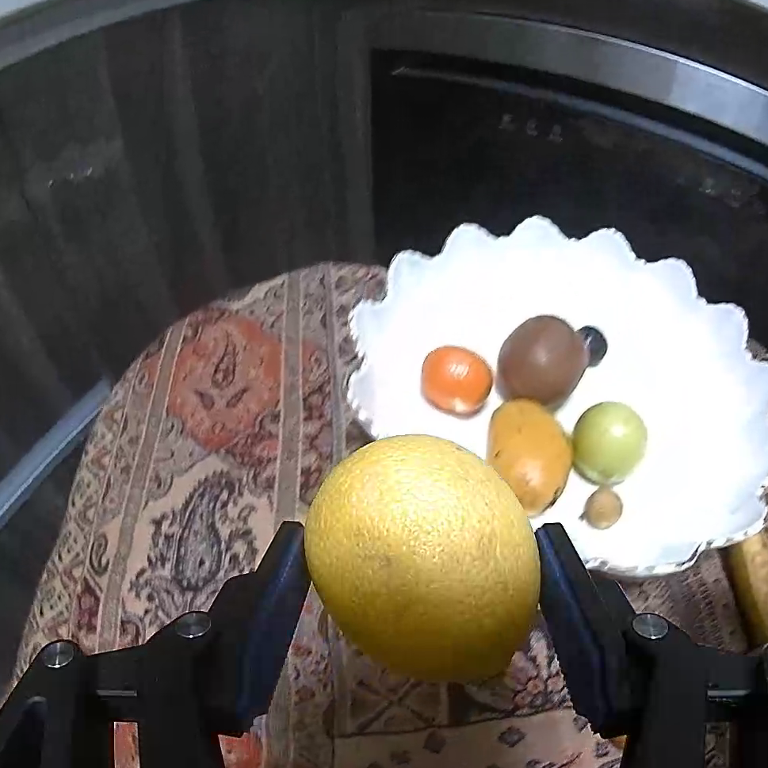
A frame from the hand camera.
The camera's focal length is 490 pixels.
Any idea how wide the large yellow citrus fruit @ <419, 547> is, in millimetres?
50mm
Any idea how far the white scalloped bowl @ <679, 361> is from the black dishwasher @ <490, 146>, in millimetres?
312mm
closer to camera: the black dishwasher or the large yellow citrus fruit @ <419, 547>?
the large yellow citrus fruit
